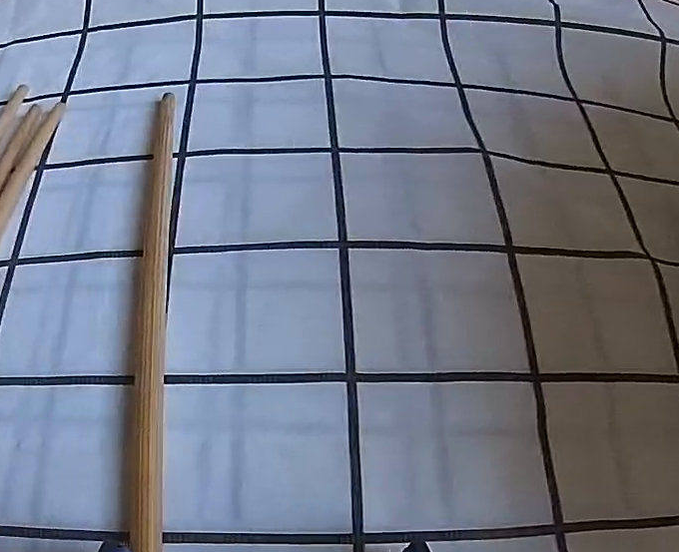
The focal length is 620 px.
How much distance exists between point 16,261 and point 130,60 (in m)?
0.10

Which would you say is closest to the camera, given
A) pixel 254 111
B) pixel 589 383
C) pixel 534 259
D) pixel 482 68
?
pixel 589 383

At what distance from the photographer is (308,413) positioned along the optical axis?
13.9 cm

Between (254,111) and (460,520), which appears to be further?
(254,111)

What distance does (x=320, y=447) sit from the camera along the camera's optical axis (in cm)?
13.5

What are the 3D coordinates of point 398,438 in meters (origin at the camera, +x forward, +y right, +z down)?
(0.137, 0.014, 0.037)

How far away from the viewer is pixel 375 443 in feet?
0.45

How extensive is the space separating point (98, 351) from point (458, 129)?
134 millimetres

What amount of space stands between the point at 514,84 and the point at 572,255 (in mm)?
82

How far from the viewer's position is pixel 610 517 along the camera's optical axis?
0.13 metres

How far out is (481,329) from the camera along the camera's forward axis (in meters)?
0.16

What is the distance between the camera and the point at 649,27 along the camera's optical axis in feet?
0.74

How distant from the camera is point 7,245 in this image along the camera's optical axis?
16.4 cm

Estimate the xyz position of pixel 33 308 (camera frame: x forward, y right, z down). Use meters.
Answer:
(0.151, -0.082, 0.006)

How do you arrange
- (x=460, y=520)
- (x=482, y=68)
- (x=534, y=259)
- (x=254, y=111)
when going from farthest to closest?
(x=482, y=68) → (x=254, y=111) → (x=534, y=259) → (x=460, y=520)

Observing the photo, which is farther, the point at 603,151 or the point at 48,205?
the point at 603,151

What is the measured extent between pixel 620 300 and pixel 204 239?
0.12 m

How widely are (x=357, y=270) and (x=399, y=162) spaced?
0.146ft

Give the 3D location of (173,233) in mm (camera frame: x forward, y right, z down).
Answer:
(168, -46, -13)

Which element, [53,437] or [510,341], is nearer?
[53,437]

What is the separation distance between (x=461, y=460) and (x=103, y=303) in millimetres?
99

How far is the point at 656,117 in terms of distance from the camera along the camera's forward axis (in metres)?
0.22

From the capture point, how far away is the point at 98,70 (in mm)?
213
